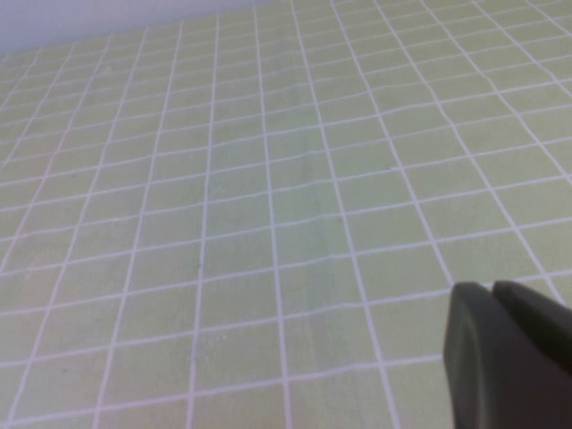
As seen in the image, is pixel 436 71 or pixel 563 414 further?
pixel 436 71

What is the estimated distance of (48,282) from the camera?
36.2 cm

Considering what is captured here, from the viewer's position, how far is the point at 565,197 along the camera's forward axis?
0.351 metres

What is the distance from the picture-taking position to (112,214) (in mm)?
410

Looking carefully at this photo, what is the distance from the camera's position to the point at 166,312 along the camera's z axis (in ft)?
1.070

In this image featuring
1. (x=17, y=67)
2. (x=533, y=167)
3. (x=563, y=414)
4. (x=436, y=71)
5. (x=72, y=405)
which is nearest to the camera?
(x=563, y=414)

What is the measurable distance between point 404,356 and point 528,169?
0.182 meters

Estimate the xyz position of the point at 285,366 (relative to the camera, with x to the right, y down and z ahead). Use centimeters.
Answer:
(0.1, 7.4, 28.4)

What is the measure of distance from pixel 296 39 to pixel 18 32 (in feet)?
1.232

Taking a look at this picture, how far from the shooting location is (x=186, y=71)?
23.39 inches

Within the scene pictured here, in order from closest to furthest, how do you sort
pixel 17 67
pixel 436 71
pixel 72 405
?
pixel 72 405 < pixel 436 71 < pixel 17 67

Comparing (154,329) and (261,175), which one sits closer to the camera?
(154,329)

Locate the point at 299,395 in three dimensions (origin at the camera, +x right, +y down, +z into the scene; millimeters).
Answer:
(8, 84, 270)

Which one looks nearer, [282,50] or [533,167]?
[533,167]

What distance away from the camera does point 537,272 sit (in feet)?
1.014

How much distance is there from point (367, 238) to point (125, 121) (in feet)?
0.954

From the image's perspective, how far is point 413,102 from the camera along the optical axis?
1.554ft

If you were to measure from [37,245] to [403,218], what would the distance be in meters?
0.261

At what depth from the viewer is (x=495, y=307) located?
10.1cm

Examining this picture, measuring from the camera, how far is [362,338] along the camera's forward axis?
11.47 inches

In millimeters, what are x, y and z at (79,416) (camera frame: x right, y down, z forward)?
(-105, 97, 279)

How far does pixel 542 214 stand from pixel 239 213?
199 millimetres

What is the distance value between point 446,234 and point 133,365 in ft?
0.665
